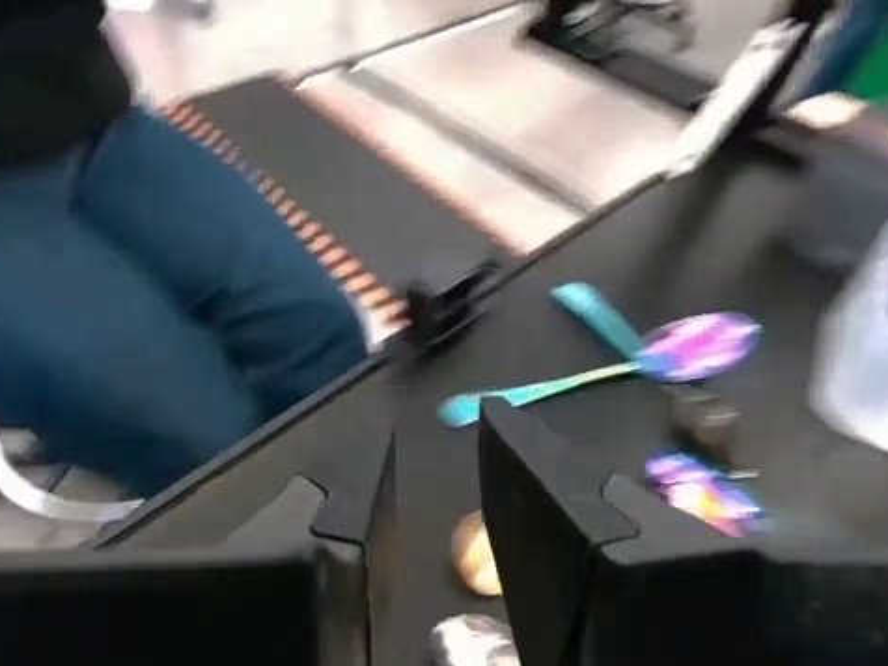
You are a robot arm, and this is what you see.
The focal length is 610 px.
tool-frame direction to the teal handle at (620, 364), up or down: down
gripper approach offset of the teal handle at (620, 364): 27.1 cm
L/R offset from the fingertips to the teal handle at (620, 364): right by 15.1 cm
